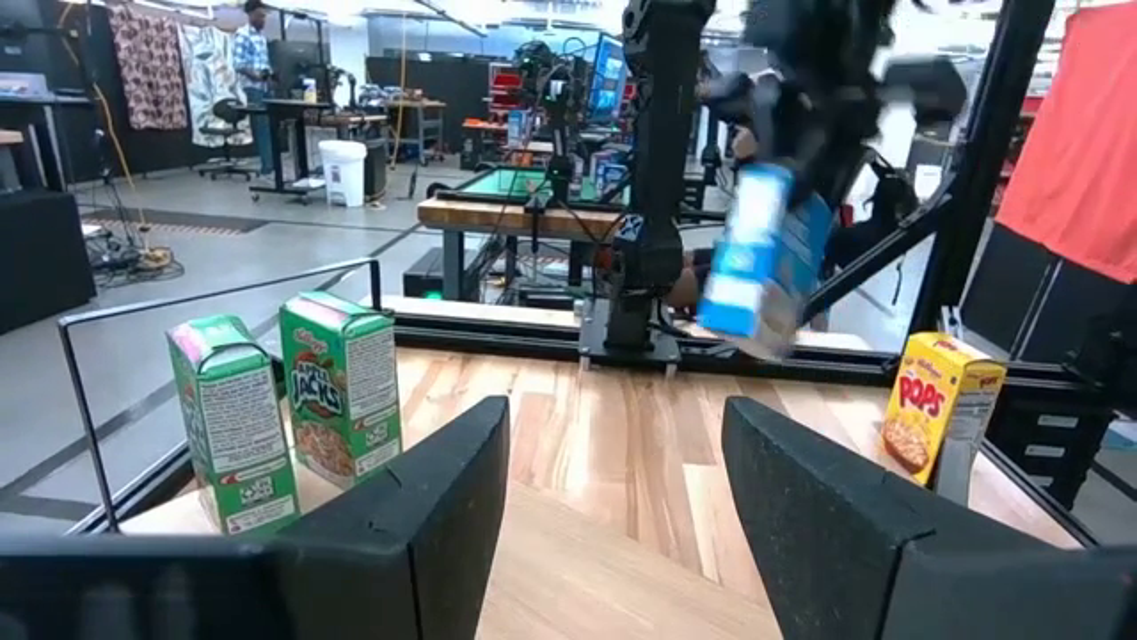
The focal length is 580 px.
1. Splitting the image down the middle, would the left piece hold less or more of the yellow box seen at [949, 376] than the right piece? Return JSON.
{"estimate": "less"}
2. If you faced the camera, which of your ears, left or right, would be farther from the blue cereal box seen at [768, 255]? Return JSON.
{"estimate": "right"}
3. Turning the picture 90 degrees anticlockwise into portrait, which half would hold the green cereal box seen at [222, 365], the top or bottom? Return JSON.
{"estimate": "bottom"}
